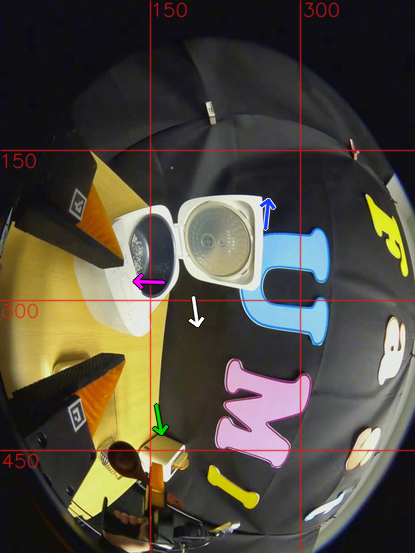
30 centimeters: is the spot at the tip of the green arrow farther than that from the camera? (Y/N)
Y
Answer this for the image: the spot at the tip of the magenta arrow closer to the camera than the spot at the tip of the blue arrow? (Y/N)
Y
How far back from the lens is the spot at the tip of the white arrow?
From where the picture was taken, the spot at the tip of the white arrow is about 60.2 centimeters away.
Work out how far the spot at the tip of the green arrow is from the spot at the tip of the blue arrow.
The distance of the spot at the tip of the green arrow from the spot at the tip of the blue arrow is about 108.6 centimeters.
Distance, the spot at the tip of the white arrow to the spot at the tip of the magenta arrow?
The direct distance between the spot at the tip of the white arrow and the spot at the tip of the magenta arrow works out to 35.0 centimeters.
